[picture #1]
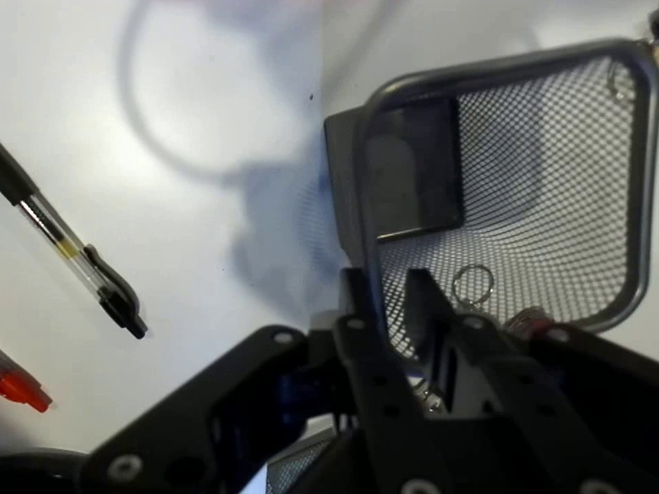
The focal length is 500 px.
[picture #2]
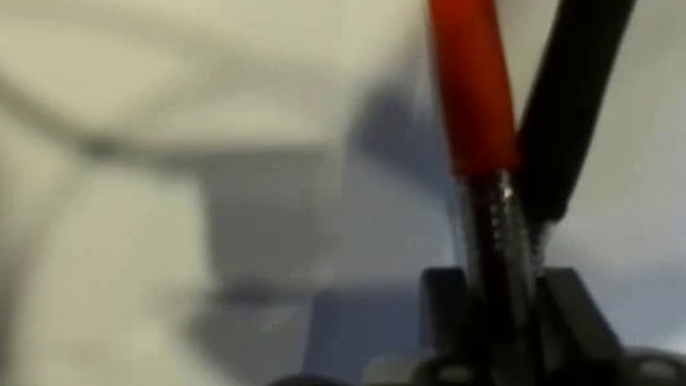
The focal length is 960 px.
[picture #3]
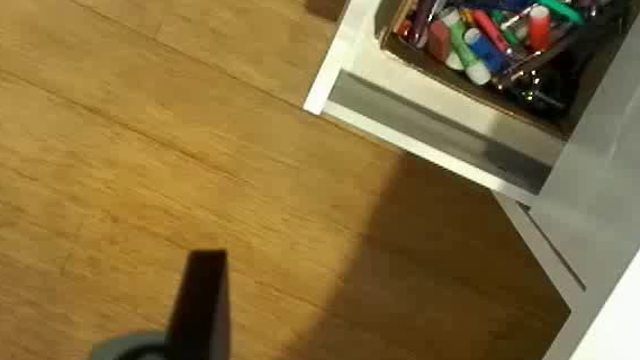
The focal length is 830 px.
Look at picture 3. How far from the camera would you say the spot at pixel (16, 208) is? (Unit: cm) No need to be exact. 126 centimetres.
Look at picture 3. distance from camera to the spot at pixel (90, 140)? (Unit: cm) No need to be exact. 123 centimetres.
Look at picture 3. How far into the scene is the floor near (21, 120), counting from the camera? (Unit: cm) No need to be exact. 123 centimetres.
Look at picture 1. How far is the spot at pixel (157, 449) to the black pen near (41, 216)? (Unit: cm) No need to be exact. 19 centimetres.
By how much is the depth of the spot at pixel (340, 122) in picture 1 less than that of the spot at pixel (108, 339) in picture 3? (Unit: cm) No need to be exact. 107 centimetres.
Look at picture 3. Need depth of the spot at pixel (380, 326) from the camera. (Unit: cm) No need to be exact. 130 centimetres.
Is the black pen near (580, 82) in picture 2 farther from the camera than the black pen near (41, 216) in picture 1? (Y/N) N.
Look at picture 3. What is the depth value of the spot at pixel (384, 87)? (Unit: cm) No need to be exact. 86 centimetres.
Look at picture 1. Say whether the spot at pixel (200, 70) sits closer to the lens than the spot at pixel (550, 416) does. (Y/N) N.
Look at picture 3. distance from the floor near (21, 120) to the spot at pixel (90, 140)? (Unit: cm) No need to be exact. 11 centimetres.
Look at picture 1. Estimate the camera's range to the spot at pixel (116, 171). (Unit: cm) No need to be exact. 24 centimetres.
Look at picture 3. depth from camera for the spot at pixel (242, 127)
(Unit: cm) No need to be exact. 123 centimetres.
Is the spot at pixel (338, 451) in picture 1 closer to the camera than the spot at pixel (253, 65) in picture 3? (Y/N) Y.
